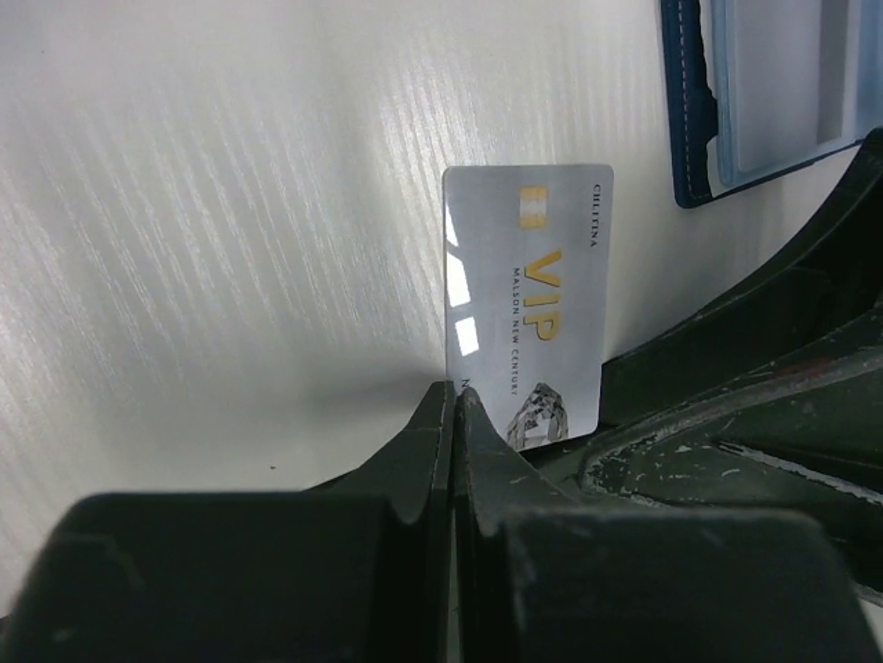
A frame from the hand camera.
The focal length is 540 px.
Could you estimate how far the grey card is from the camera?
(1) 148 mm
(2) 305 mm
(3) 438 mm
(4) 213 mm
1
What's the span of the grey card along its longest direction?
(1) 84 mm
(2) 131 mm
1
